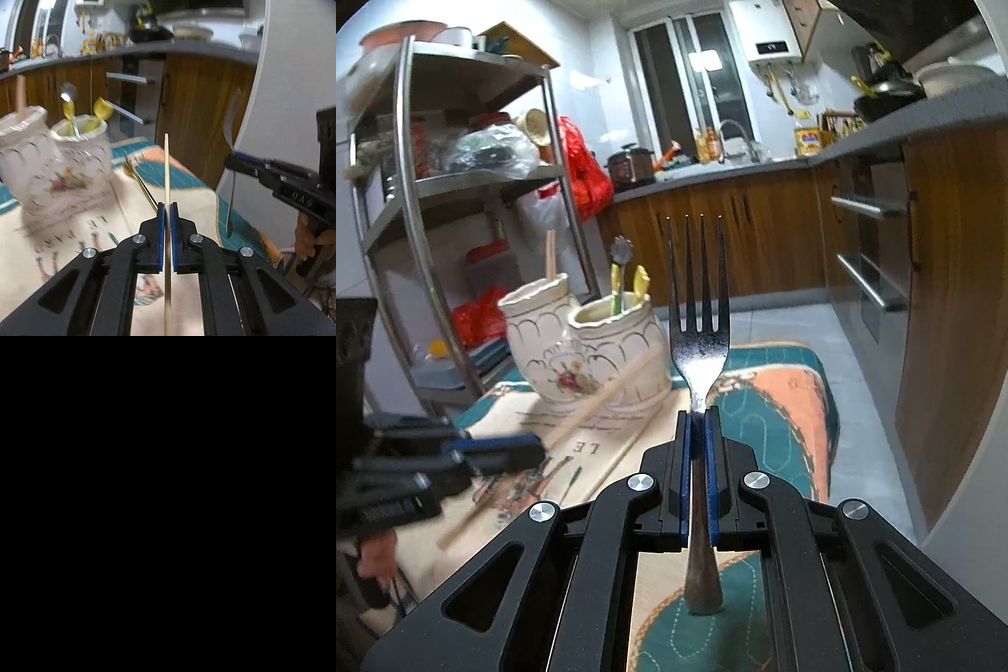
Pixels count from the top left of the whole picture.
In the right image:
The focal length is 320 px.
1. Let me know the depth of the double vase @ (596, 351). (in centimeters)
about 27.3 cm
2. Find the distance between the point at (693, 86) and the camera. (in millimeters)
about 1801 mm
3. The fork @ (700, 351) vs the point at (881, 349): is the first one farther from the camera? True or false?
false
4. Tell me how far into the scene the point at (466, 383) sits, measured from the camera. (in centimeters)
about 54.1 cm
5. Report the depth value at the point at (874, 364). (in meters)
about 0.819 m
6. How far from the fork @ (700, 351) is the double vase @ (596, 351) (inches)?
about 6.0 in
